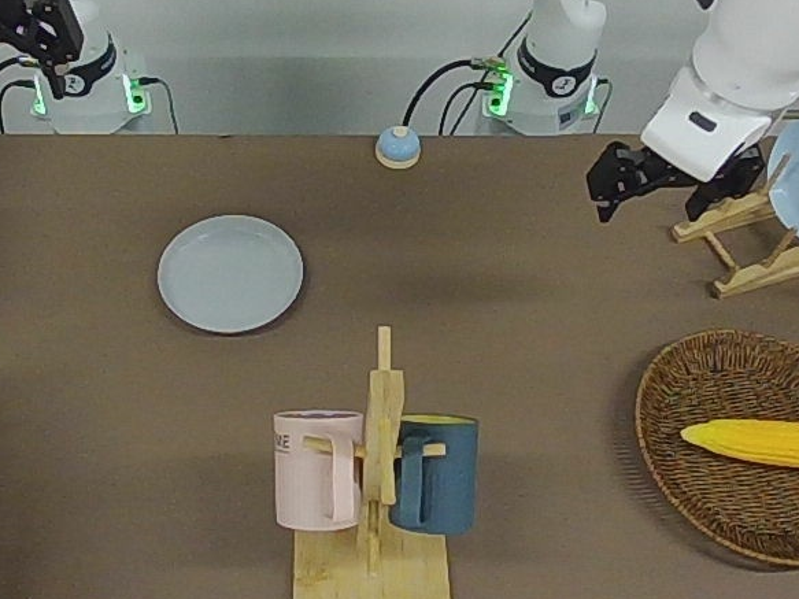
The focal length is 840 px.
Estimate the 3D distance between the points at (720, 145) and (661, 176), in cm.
12.2
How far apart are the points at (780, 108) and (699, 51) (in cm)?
7.7
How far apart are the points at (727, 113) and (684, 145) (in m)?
0.04
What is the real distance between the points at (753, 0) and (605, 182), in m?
0.23
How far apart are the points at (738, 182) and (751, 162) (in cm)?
3.0
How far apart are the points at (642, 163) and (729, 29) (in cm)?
17.3
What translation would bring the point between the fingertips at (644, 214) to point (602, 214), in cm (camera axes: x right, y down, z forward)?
-4.9, 0.1, -1.7
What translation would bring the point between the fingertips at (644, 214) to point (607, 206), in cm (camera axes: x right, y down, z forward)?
-4.8, -0.5, -3.0
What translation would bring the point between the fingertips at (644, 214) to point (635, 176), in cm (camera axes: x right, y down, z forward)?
-3.0, -3.2, -5.5
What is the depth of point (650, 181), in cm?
78.2
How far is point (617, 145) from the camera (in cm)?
76.9
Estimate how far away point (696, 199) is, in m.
0.84
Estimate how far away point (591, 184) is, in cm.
81.0
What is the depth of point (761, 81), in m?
0.63
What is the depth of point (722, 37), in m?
0.63
